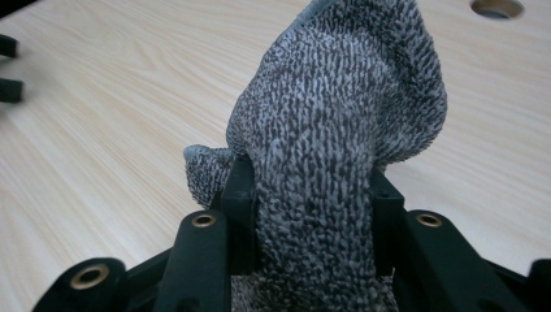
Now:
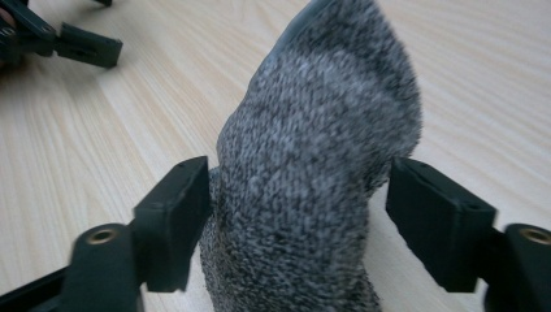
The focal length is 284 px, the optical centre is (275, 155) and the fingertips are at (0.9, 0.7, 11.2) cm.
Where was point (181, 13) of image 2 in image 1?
[76, 55]
